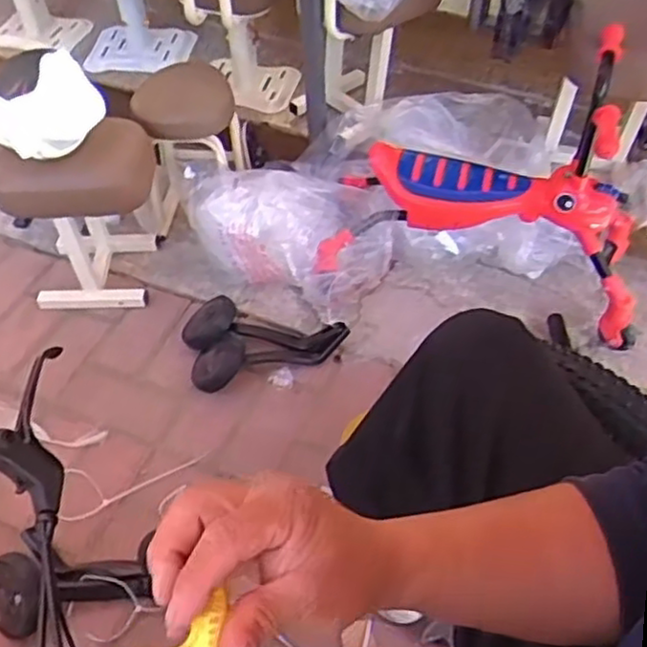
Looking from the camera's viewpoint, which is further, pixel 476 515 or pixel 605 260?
pixel 605 260

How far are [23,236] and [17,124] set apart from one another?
1.475ft

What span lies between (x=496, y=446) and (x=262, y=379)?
0.63 metres

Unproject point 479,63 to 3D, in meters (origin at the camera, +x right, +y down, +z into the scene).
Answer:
(0.338, -0.564, 1.547)

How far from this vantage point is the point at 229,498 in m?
0.38

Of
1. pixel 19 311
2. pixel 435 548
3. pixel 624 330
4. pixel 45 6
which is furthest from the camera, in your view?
pixel 45 6

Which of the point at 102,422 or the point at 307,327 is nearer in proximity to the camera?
the point at 102,422

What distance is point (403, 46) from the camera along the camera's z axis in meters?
1.53

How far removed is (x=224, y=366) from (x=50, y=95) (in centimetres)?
49.8

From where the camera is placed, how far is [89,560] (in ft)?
3.30

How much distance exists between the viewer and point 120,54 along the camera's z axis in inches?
64.67

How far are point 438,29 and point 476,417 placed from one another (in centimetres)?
112.4

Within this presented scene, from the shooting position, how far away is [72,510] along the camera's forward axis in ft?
3.48

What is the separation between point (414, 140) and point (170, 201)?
1.655 feet

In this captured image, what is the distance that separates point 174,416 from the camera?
116.5cm

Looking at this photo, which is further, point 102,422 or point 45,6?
point 45,6

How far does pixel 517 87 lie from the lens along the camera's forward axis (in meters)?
1.55

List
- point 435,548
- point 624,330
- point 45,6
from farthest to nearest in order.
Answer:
point 45,6, point 624,330, point 435,548

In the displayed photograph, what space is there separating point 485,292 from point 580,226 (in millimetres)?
233

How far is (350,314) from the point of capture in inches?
50.62

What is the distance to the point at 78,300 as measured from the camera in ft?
4.29

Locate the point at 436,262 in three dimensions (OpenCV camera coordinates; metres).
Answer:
(0.213, -0.116, 1.344)

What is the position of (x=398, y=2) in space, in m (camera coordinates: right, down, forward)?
(0.133, -0.566, 1.255)
